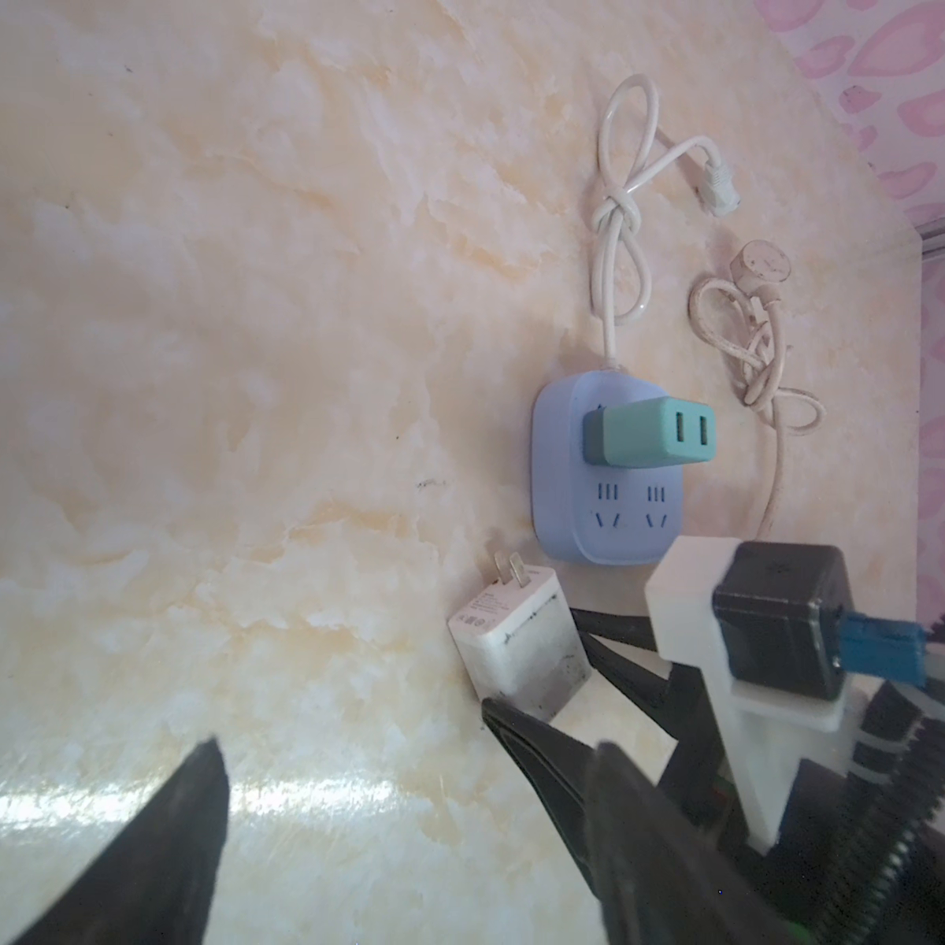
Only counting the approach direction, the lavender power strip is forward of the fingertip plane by 185 mm.
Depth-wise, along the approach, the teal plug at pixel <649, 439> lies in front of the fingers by 157 mm.
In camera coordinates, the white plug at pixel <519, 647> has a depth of 240 mm.
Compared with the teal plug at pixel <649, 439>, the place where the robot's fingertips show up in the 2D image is lower.
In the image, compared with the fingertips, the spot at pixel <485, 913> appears lower.
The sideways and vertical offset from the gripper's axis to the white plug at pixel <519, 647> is 52 mm right and 87 mm down.
